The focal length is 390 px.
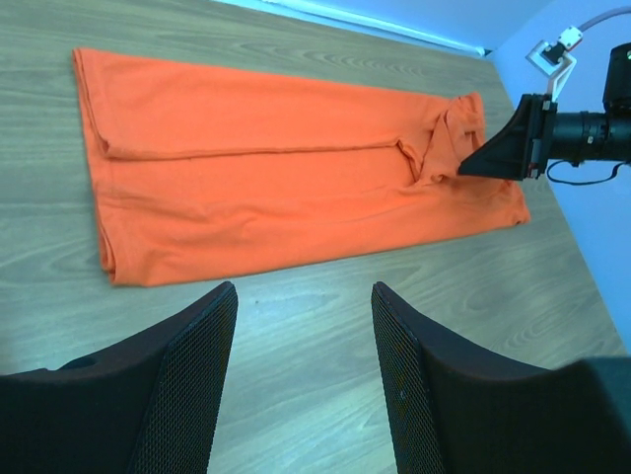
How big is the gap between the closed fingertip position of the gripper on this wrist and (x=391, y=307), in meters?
0.05

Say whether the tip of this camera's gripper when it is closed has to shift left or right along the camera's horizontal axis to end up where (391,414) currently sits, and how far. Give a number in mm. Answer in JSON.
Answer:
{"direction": "right", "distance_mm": 27}

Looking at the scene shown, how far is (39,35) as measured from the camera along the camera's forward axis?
13.79 inches

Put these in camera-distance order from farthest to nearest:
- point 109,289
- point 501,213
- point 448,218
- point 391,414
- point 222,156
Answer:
point 501,213, point 448,218, point 222,156, point 109,289, point 391,414

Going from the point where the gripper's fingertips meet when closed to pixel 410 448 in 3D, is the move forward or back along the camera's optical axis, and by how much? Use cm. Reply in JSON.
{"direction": "back", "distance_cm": 6.2}

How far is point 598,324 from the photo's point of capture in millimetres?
679

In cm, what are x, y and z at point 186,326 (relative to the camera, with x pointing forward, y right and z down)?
(9.7, -3.3, 2.1)

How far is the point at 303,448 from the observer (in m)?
0.34

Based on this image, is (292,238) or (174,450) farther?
(292,238)

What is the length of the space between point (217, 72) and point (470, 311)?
43.8 cm

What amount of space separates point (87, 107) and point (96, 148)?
42 millimetres

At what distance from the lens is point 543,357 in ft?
1.86

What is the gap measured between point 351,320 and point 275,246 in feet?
0.38

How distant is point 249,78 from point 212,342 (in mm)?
414

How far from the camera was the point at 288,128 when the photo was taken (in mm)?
462

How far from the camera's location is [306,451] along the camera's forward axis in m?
0.35

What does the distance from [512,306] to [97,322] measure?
53.5 centimetres

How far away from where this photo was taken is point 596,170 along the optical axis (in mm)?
708

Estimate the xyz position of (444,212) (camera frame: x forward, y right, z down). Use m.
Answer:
(0.545, 0.178, -0.042)

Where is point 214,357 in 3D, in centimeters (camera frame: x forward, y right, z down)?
(11.7, -3.1, 3.5)

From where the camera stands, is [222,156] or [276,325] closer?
[276,325]

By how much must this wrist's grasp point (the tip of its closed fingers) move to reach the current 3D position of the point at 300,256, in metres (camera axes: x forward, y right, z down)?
(0.253, -0.013, -0.002)

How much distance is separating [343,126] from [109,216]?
12.35 inches

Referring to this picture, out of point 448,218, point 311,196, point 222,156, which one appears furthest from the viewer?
point 448,218

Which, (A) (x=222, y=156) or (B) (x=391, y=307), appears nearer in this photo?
(B) (x=391, y=307)

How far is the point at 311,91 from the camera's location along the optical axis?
503 millimetres

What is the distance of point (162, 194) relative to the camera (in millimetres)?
357
